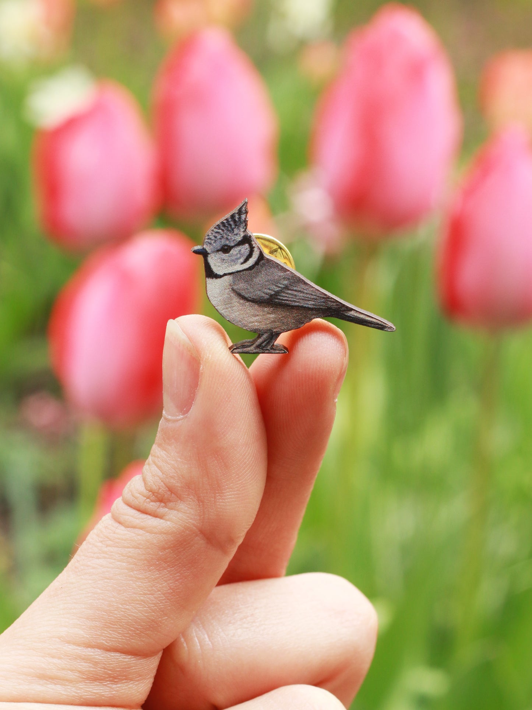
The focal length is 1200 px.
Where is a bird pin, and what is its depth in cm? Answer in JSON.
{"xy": [264, 287], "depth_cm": 22.9}
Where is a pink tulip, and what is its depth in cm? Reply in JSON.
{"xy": [121, 324], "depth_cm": 31.3}
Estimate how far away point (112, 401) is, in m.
0.326
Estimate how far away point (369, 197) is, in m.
0.342
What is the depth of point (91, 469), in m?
0.391
